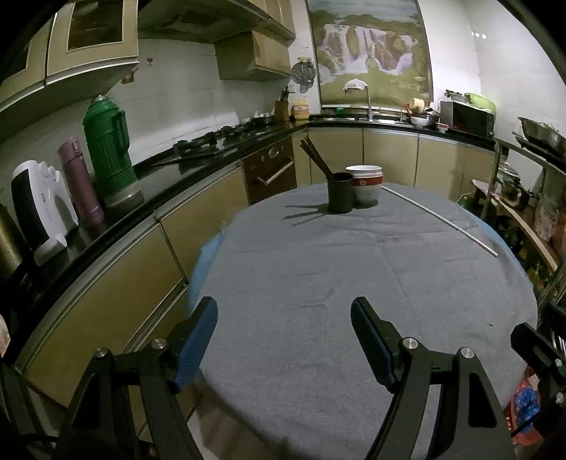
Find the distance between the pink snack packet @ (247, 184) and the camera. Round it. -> pink snack packet not visible
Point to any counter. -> (106, 219)
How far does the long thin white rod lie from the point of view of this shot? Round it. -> approx. 52 centimeters
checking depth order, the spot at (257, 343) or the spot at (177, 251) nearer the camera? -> the spot at (257, 343)
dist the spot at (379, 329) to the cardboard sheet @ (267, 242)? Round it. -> not in this picture
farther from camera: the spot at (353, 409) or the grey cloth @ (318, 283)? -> the grey cloth @ (318, 283)
